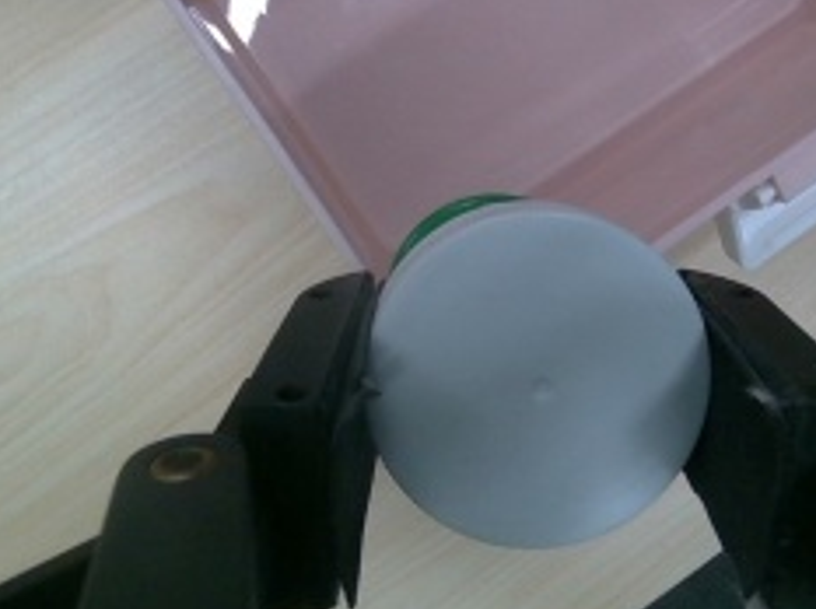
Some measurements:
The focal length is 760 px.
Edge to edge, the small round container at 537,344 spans 0.04 m.
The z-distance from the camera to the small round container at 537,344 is 0.09 m.
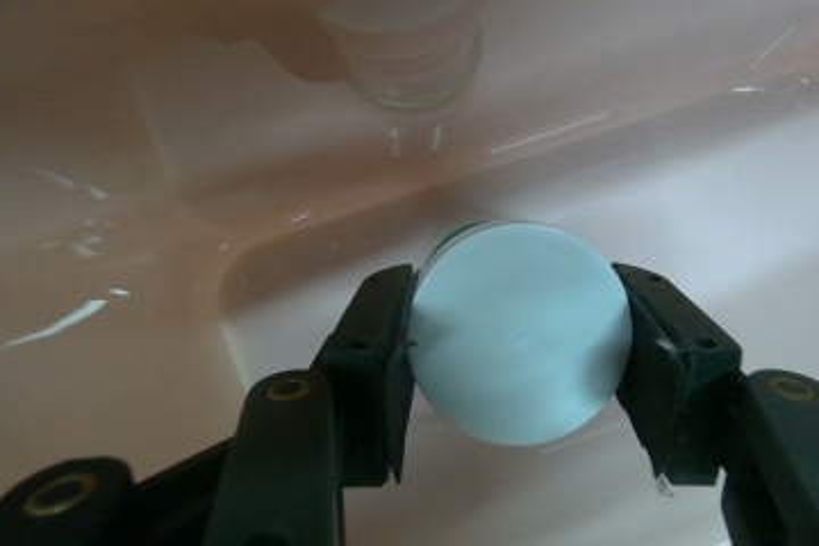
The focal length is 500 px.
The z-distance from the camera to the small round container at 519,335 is 0.09 m.
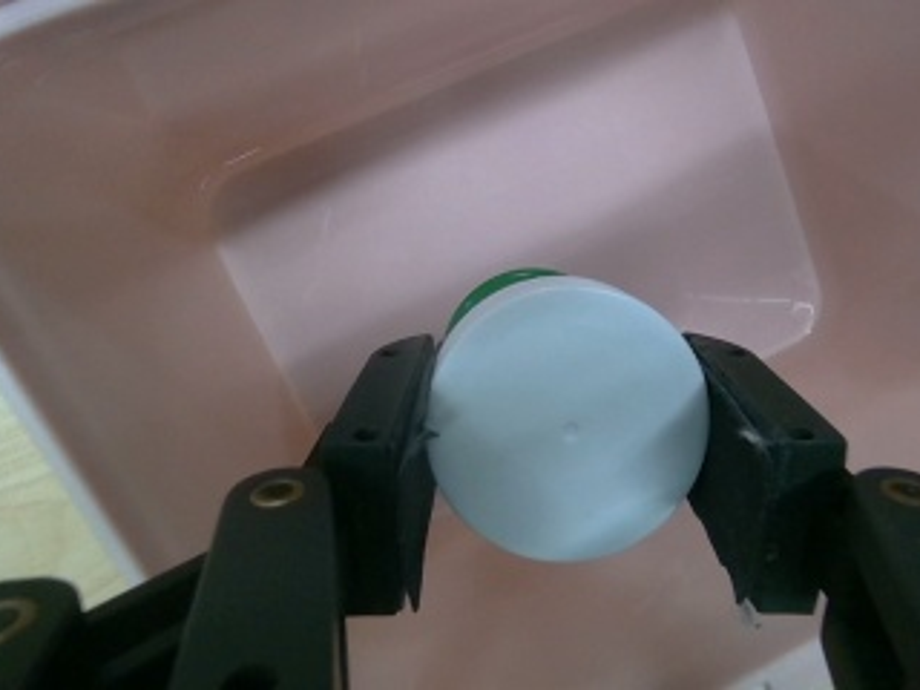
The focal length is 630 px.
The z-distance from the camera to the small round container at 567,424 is 0.09 m.
